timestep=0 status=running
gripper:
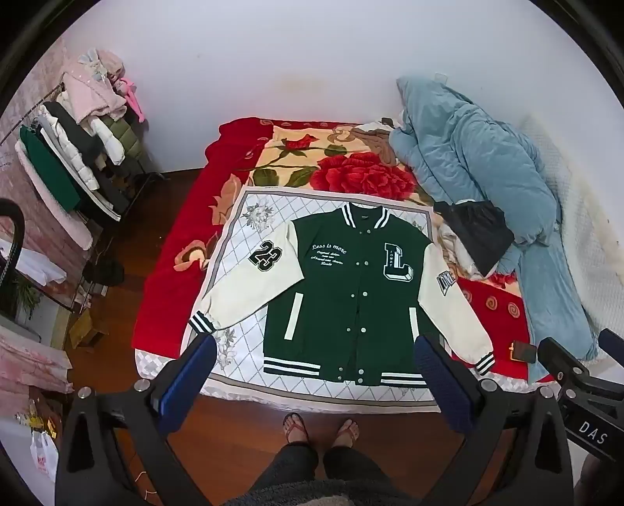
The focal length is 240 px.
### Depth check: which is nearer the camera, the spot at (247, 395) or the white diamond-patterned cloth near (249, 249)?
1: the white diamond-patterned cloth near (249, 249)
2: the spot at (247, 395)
2

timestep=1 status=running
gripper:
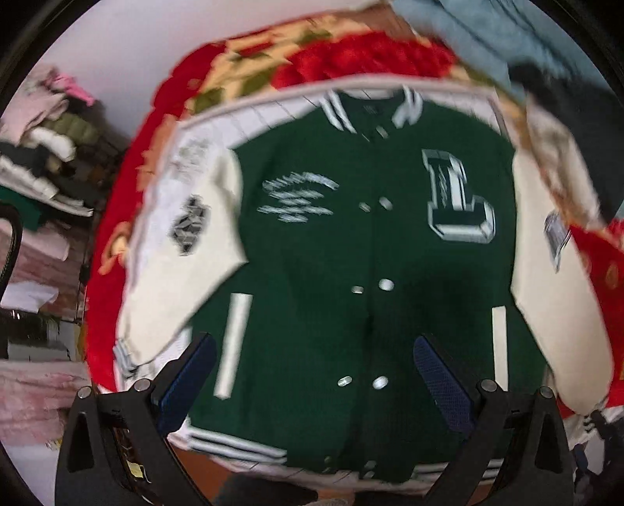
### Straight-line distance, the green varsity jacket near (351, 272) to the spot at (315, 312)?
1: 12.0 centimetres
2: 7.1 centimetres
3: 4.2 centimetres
2

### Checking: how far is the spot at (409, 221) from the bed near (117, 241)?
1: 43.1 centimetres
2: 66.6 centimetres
2

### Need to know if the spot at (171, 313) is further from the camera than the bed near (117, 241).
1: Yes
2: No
2

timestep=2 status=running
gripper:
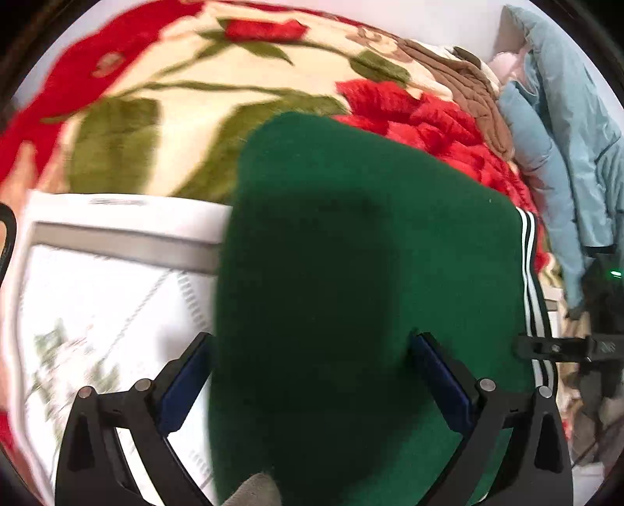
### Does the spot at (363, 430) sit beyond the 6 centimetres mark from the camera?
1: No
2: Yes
2

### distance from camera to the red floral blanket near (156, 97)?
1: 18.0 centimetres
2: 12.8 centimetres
1

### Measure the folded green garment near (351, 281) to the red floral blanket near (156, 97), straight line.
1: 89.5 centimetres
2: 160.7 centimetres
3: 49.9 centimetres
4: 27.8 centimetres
4

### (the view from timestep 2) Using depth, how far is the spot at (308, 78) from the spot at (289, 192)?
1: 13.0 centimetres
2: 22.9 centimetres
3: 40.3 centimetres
2

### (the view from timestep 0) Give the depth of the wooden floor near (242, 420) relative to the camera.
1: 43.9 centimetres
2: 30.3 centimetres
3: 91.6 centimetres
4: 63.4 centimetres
3

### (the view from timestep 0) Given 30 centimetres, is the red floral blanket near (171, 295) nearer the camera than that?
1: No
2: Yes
1

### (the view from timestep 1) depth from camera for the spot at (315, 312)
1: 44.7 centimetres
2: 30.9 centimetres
2

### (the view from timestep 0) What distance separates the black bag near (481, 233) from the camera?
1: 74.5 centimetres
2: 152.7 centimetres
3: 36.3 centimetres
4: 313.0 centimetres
1

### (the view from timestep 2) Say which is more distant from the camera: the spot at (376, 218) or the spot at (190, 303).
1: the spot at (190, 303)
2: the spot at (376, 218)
1

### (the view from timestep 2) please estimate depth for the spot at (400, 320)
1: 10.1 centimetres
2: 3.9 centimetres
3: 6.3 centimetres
1

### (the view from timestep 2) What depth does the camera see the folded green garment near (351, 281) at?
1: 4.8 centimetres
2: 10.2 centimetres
2

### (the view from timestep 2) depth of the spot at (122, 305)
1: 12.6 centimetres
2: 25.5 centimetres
1

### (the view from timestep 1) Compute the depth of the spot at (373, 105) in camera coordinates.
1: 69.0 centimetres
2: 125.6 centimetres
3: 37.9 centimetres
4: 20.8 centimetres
3

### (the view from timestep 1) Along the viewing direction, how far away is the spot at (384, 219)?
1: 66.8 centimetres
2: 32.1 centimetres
2

